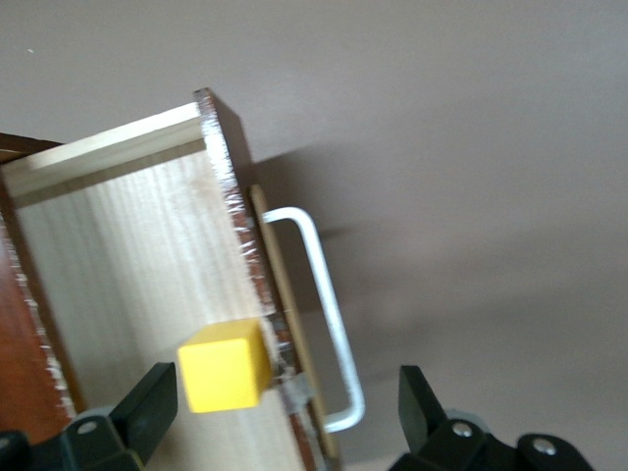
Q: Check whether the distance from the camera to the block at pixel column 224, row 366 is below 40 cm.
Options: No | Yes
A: Yes
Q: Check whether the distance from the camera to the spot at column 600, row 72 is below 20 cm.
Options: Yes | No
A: No
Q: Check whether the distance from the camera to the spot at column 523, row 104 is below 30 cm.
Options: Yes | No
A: No
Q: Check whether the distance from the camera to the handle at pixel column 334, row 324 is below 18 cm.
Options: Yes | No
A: No
